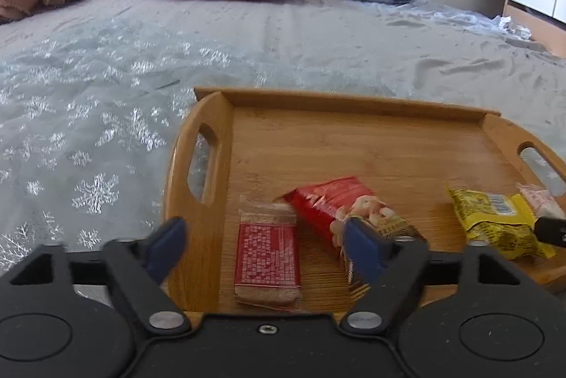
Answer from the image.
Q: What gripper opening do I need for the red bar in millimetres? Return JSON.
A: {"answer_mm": 35}
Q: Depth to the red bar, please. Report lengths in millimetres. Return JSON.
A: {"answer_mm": 181}
